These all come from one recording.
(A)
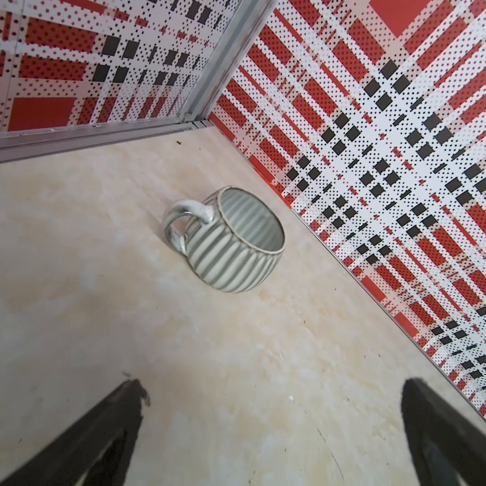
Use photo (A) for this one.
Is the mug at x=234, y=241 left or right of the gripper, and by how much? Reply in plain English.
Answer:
Compared with the fingertips, the mug at x=234, y=241 sits off to the side by 3.1 centimetres to the left.
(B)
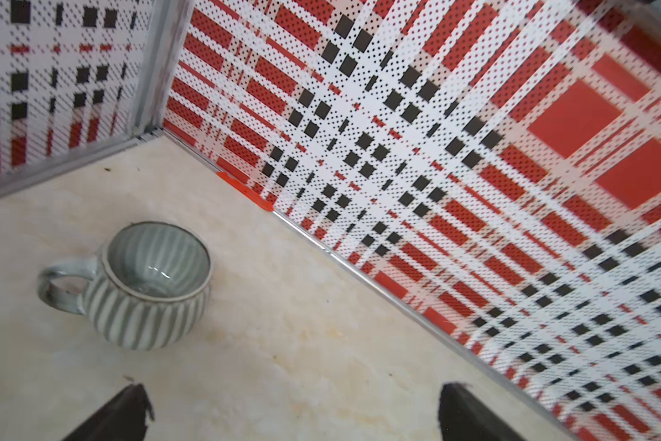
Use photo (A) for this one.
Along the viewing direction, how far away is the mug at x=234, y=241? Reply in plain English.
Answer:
Along the camera's viewing axis, the mug at x=234, y=241 is 24.4 centimetres out.
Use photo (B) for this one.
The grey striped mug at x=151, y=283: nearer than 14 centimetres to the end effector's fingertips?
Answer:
no
